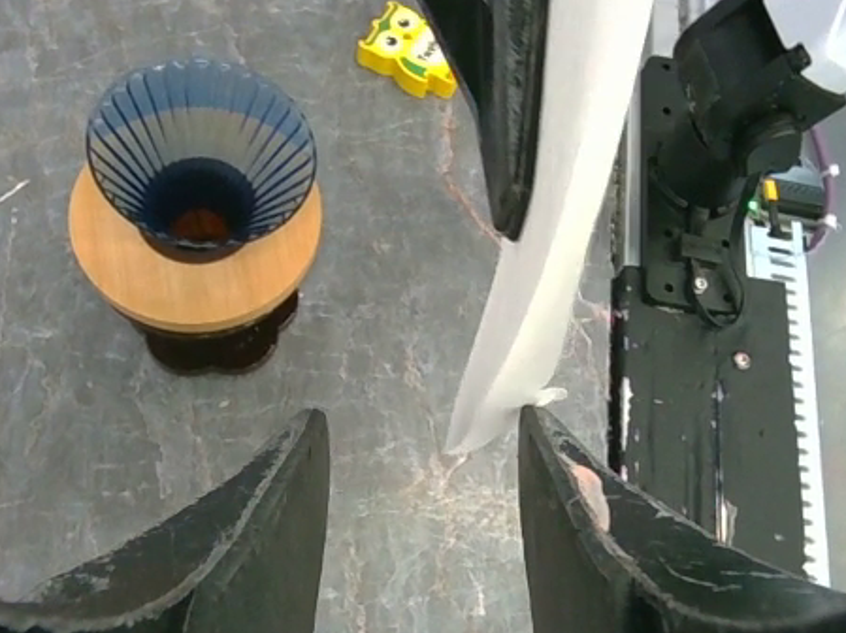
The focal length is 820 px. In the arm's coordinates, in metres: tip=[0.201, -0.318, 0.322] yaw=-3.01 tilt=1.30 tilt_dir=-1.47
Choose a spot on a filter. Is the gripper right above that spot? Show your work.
Filter: pixel (198, 134)
Where the gripper would land: (361, 597)
Error right in the image ≈ -0.088 m
Error up in the image ≈ 0.199 m
Image right, in the arm's axes = (cos(yaw), sin(yaw)) = (cos(-3.01), sin(-3.01)) = (-0.991, -0.131)
Image up, in the arm's axes = (-sin(yaw), cos(yaw)) = (0.131, -0.991)
Move = error right × image right + error up × image up = -0.088 × (-0.991, -0.131) + 0.199 × (0.131, -0.991) = (0.113, -0.186) m
Goal = tip + move = (0.201, -0.318) + (0.113, -0.186) = (0.314, -0.504) m
Length of the move = √(0.113² + (-0.186)²) = 0.218 m
Lined up (within 0.02 m)? 0.218 ≥ 0.02, so no
